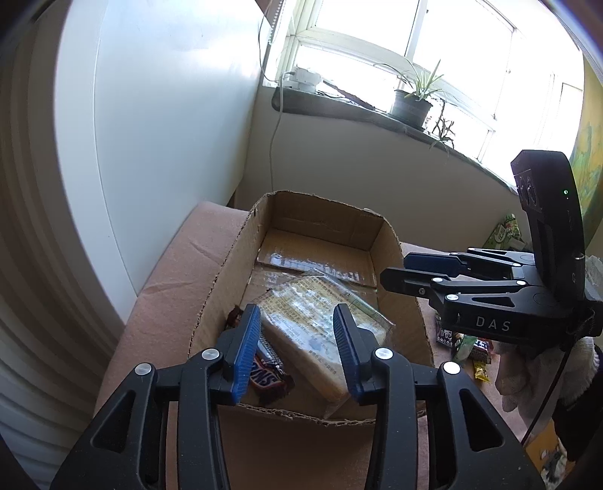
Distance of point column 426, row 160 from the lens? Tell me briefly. 26.6 inches from the camera.
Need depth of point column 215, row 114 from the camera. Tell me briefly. It's roughly 12.7 inches from the lens.
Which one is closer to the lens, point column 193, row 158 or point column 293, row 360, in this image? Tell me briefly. It's point column 293, row 360.
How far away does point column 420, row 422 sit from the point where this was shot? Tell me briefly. Roughly 5.9 inches from the viewpoint.
